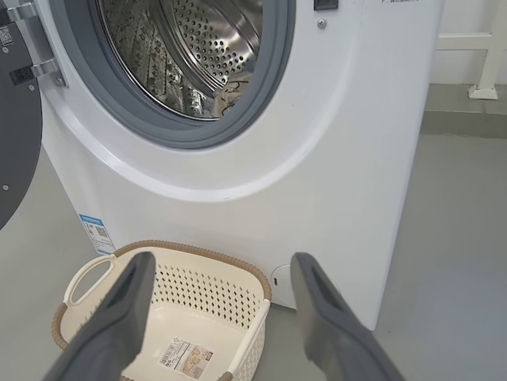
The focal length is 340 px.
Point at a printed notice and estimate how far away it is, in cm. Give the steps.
Pixel: (185, 358)
Endpoints: (166, 349), (206, 366)
Size in the image = √((206 − 166)² + (366 − 349)²) = 43 px
Physical size ≈ 6.9 cm
Distance from the camera = focal length × physical size ÷ size in the image = 340 × 6.9 ÷ 43 = 54.6 cm
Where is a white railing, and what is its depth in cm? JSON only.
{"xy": [498, 40], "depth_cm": 74.3}
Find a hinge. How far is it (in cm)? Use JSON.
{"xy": [24, 14], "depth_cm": 43.4}
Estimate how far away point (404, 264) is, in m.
0.591
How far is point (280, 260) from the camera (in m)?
0.484
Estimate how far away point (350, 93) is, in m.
0.313
